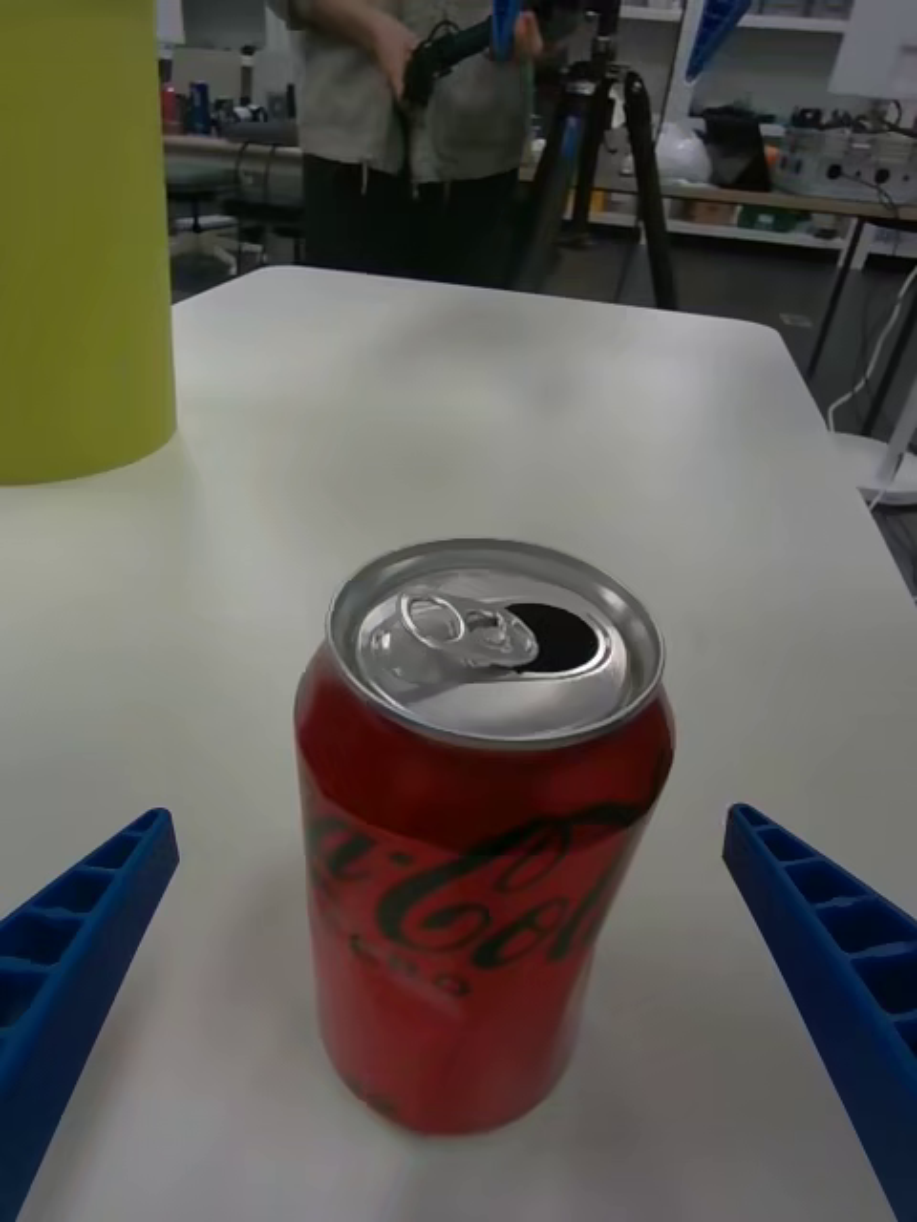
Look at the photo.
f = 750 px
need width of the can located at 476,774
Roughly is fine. Somewhere near 2 inches.
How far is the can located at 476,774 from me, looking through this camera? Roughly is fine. 4 inches, roughly.
